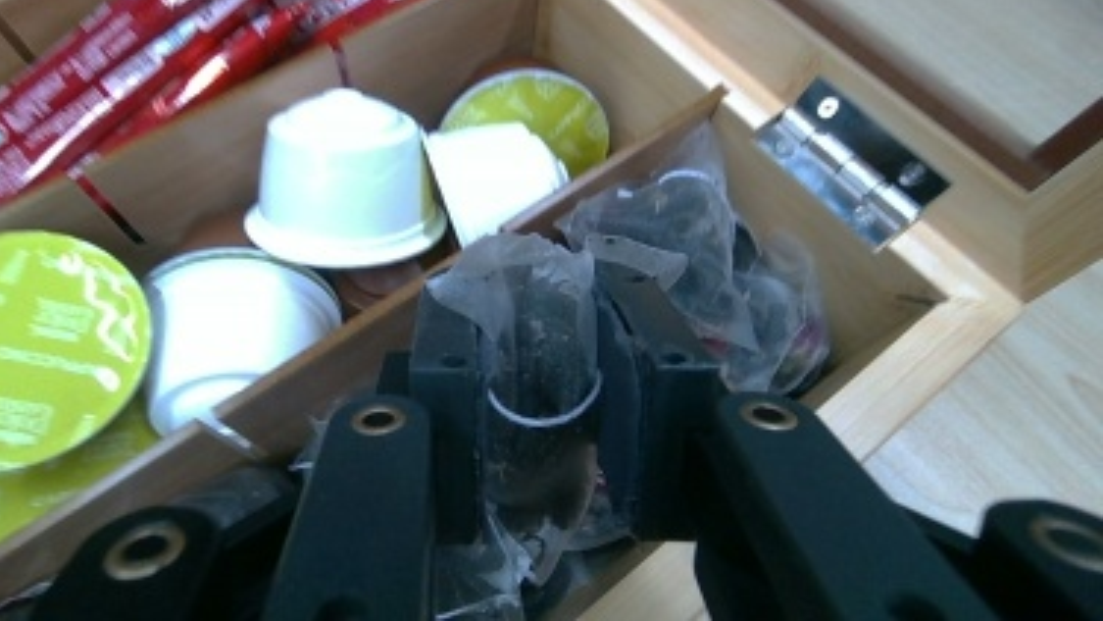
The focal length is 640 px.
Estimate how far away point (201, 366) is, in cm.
14.1
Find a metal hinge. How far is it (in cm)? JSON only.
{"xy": [836, 151], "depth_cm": 15.1}
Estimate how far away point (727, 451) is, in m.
0.07
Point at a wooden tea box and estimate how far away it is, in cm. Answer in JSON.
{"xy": [919, 16], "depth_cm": 27.4}
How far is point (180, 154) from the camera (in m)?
0.16
